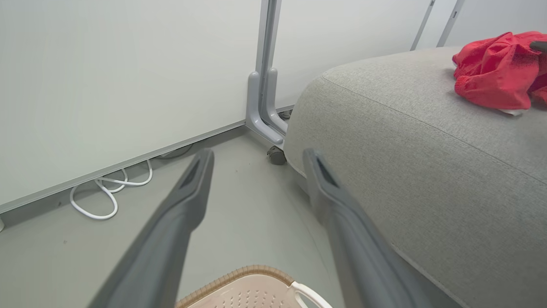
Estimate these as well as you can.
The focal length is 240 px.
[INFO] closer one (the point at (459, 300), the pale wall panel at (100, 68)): the point at (459, 300)
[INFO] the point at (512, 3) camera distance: 95 cm
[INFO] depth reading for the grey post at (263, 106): 82 cm
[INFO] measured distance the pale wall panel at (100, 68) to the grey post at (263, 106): 49 cm
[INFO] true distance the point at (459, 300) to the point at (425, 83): 35 cm
